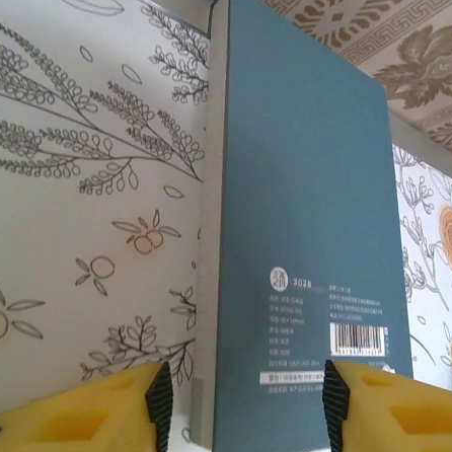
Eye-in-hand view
Operator: Suppose you stand behind the camera facing the same way. Which shoulder, right or left, is the teal book closer to?
Robot: right
Operator: Compared with the spot now at the image centre, does the teal book slip out of the picture earlier or later when the camera turns left?
Robot: earlier
